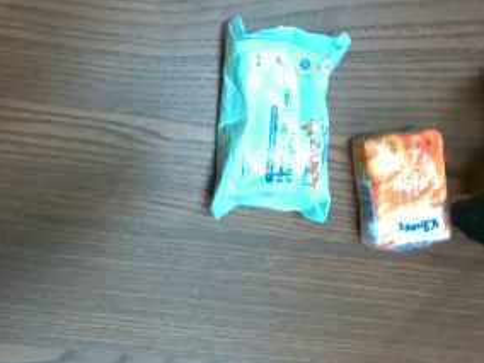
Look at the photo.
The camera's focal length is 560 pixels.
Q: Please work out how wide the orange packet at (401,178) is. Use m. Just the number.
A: 0.055
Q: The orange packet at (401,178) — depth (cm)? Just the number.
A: 35.7
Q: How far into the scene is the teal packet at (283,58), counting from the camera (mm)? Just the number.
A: 353
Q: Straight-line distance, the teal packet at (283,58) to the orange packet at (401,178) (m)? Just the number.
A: 0.109
